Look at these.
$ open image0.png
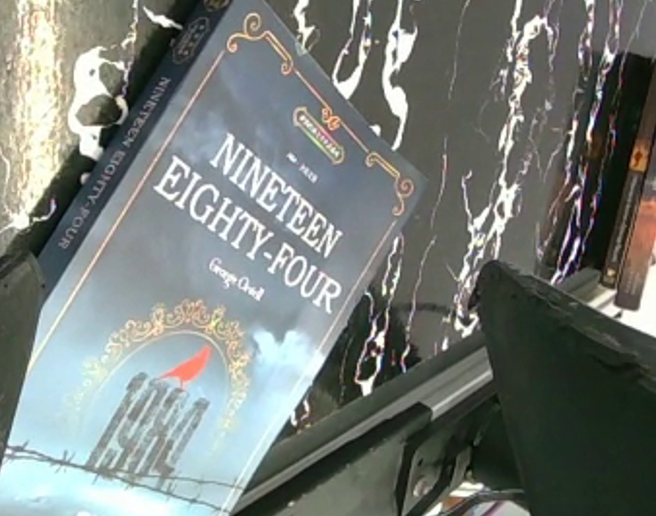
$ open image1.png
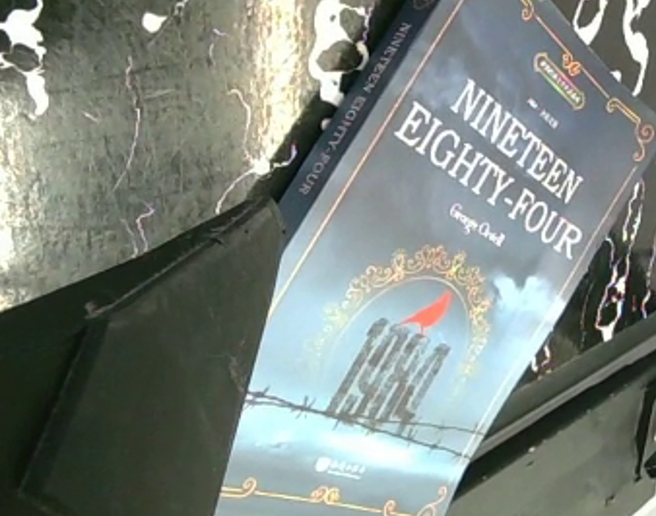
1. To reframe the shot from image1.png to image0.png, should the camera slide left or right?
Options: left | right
right
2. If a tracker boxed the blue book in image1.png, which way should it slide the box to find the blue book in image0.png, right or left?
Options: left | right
left
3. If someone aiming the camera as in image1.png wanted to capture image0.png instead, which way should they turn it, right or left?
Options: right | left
right
